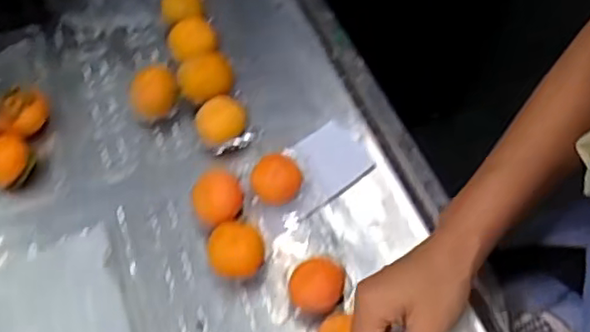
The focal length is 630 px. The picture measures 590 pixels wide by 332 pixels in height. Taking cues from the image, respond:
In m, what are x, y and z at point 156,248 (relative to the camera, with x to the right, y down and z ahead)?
(-0.123, 0.074, 0.565)

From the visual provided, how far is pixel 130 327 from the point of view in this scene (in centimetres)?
52.1

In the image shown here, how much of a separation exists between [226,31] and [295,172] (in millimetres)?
212

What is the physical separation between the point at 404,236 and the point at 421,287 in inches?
5.85

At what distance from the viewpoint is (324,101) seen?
65.2 cm

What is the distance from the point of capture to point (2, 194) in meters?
0.599

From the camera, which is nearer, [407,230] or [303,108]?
[407,230]

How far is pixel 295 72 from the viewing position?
2.231ft

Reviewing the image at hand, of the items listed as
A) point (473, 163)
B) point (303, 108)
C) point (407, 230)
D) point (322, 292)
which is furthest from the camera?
point (473, 163)

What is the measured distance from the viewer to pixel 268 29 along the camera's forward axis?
0.707 metres

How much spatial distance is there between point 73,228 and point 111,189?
0.049 metres

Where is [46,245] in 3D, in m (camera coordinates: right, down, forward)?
(-0.222, 0.071, 0.564)

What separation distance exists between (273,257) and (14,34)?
0.398 m

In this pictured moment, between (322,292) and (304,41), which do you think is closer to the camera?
(322,292)

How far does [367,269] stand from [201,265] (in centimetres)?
14.7

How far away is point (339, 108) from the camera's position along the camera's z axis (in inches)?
25.33

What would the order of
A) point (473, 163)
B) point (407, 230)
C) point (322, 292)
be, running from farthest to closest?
point (473, 163) → point (407, 230) → point (322, 292)

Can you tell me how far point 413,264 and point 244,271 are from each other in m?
0.158

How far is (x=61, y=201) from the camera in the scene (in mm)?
584

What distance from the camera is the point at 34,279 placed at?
547 millimetres

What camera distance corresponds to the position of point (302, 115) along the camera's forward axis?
0.643m

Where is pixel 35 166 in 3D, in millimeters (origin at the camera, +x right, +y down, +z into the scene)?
(-251, 1, 610)
